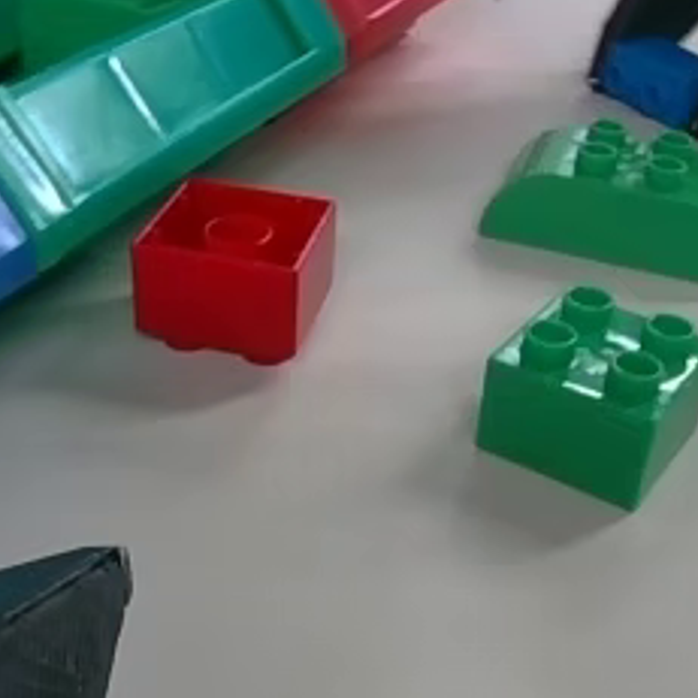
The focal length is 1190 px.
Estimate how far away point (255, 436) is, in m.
0.22
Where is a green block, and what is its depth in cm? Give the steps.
Location: (590, 397)
Edge pixels: (500, 349), (693, 429)
Span in pixels = sqrt((693 - 500)^2 + (429 - 349)^2) = 209 px
True span: about 3.8 cm
Distance from the camera = focal length * true span / span in pixels = 1190 * 3.8 / 209 = 21.6 cm
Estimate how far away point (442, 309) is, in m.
0.26
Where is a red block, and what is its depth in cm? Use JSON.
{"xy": [237, 258], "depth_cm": 22.7}
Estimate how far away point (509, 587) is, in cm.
19.3
